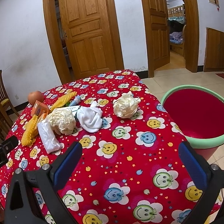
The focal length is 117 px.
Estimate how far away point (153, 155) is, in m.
0.178
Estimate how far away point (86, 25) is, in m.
1.325
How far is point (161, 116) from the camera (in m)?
0.251
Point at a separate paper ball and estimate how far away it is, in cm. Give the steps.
Location: (126, 104)
Opposite edges: (116, 115), (133, 97)
Apparent span = sqrt((133 - 116)^2 + (115 - 97)^2) = 25 px
Real span ≈ 5.3 cm
Depth = focal length * real span / apparent span = 117 * 5.3 / 25 = 24.8 cm
